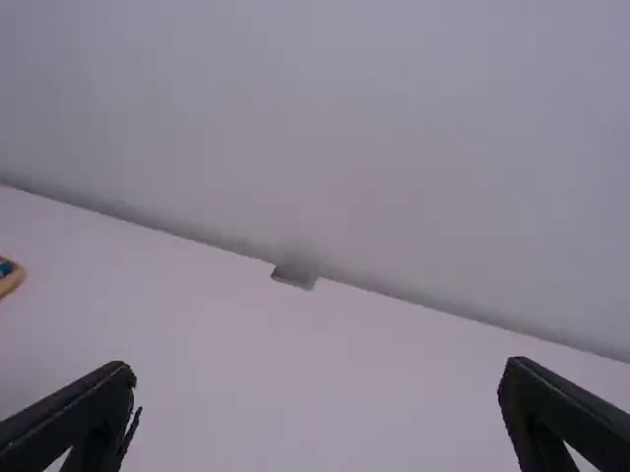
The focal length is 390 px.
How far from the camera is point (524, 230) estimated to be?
17.57 inches

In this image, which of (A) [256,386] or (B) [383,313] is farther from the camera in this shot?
(B) [383,313]

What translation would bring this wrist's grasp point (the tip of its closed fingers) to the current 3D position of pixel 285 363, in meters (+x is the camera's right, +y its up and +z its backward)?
(-0.037, -0.111, -0.363)

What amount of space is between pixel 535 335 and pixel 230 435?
0.415m

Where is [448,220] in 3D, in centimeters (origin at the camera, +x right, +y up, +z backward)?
(16.2, 2.4, -47.3)

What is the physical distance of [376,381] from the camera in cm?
44.4

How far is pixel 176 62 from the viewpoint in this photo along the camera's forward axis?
478mm

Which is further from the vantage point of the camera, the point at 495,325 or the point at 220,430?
the point at 495,325

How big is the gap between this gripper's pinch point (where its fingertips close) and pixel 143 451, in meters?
0.371

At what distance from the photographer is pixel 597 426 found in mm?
63

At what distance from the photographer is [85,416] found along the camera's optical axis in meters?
0.076

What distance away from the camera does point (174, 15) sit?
0.445m

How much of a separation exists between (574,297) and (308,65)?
423mm

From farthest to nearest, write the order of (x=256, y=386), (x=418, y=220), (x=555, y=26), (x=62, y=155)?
(x=62, y=155), (x=418, y=220), (x=256, y=386), (x=555, y=26)

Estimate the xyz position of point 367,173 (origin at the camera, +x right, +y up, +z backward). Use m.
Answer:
(0.063, 0.082, -0.474)

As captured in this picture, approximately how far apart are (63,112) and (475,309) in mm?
684

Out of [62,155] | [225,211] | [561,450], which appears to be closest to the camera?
[561,450]

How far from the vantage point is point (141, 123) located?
55.2 centimetres

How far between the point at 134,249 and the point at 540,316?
0.595m

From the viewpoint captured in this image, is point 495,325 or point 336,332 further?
point 495,325

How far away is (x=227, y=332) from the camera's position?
1.600 ft

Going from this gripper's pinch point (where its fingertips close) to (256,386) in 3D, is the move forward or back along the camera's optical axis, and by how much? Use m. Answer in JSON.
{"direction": "forward", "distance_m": 0.338}

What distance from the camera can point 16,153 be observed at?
0.693 m

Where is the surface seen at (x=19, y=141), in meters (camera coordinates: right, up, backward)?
(-0.519, 0.174, -0.668)

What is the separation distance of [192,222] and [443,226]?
1.292ft

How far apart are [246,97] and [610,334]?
1.791 ft

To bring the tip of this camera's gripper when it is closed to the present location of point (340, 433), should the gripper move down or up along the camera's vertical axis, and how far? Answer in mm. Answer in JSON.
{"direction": "down", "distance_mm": 164}
